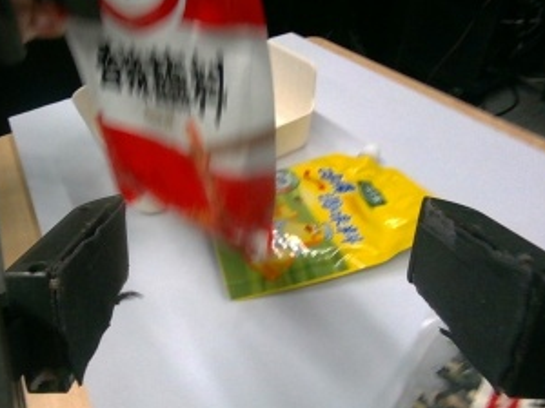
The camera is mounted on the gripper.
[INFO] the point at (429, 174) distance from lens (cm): 42
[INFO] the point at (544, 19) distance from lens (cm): 167
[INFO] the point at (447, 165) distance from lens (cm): 43
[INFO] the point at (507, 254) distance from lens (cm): 7
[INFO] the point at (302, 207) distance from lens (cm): 36
